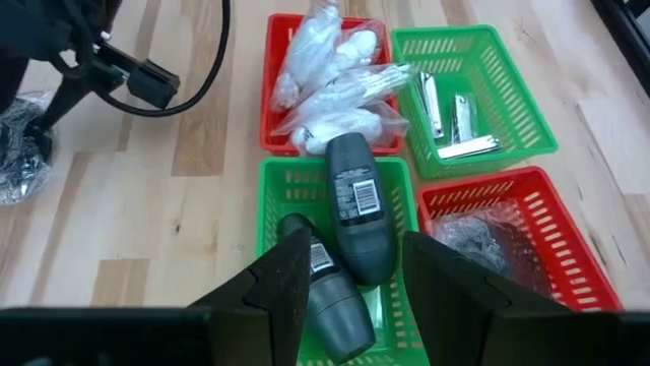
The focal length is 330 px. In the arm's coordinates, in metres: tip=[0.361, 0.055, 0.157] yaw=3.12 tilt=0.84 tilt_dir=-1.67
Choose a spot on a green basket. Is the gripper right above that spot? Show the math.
Green basket: at (291, 176)
Where the gripper would land: (324, 299)
Gap right in the picture ≈ -0.025 m
Gap up in the picture ≈ 0.093 m
Picture right, in the arm's axes = (cos(yaw), sin(yaw)) = (cos(3.12), sin(3.12)) = (-1.000, 0.022)
Picture up, in the arm's axes = (-sin(yaw), cos(yaw)) = (-0.022, -1.000)
Move = gap right × picture right + gap up × picture up = -0.025 × (-1.000, 0.022) + 0.093 × (-0.022, -1.000) = (0.023, -0.094) m
Goal = tip + move = (0.361, 0.055) + (0.023, -0.094) = (0.384, -0.039) m
Distance to move = √(0.023² + (-0.094)²) = 0.097 m
Lined up (within 0.02 m)? 0.097 ≥ 0.02, so no
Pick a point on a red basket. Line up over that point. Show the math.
Red basket: at (282, 21)
Where the gripper would land: (324, 299)
Gap right in the picture ≈ -0.041 m
Gap up in the picture ≈ 0.254 m
Picture right, in the arm's axes = (cos(yaw), sin(yaw)) = (cos(3.12), sin(3.12)) = (-1.000, 0.022)
Picture up, in the arm's axes = (-sin(yaw), cos(yaw)) = (-0.022, -1.000)
Move = gap right × picture right + gap up × picture up = -0.041 × (-1.000, 0.022) + 0.254 × (-0.022, -1.000) = (0.035, -0.255) m
Goal = tip + move = (0.361, 0.055) + (0.035, -0.255) = (0.396, -0.200) m
Distance to move = √(0.035² + (-0.255)²) = 0.257 m
Lined up to begin with (within 0.02 m)? 0.257 ≥ 0.02, so no
